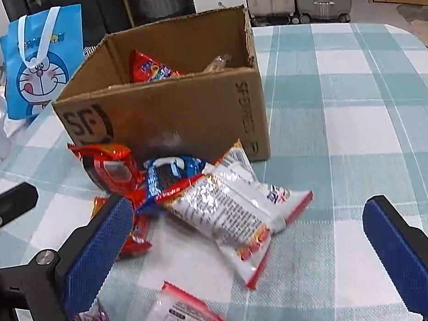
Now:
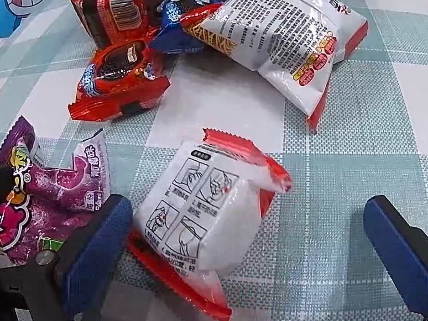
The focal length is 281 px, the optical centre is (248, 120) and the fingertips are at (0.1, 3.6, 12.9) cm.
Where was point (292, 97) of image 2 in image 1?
[236, 267]
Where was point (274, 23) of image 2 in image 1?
[221, 217]
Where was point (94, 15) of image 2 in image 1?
[92, 170]
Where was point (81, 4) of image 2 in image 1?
[81, 160]
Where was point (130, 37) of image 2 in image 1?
[122, 188]
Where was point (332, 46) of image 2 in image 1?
[266, 234]
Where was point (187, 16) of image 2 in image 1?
[161, 194]
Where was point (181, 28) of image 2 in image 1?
[157, 204]
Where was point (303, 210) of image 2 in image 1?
out of view
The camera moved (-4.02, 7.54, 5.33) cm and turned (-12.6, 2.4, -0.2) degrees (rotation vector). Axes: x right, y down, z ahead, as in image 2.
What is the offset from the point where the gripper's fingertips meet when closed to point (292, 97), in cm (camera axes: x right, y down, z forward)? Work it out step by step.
In image 1: (236, 267)
Lens distortion: too large to triangulate
Estimated depth ≈ 14.6 cm
Right of the camera = (x − centre x) × depth / focal length = (292 − 248) × 14.6 / 281 = 2.3 cm
Down from the camera = (y − centre y) × depth / focal length = (97 − 120) × 14.6 / 281 = -1.2 cm
From the fingertips = (right, down, depth) − fingertips = (2.3, -1.2, 14.6) − (0.1, 3.6, 12.9) = (2.2, -4.8, 1.7) cm
Between the fingers? no
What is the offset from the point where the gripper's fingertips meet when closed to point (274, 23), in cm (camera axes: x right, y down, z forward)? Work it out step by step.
In image 1: (221, 217)
Lens distortion: too large to triangulate
Estimated depth ≈ 14.0 cm
Right of the camera ≈ 1.4 cm
Down from the camera ≈ -5.1 cm
From the fingertips = (right, down, depth) − fingertips = (1.4, -5.1, 14.0) − (0.1, 3.6, 12.9) = (1.3, -8.7, 1.1) cm
Between the fingers? no
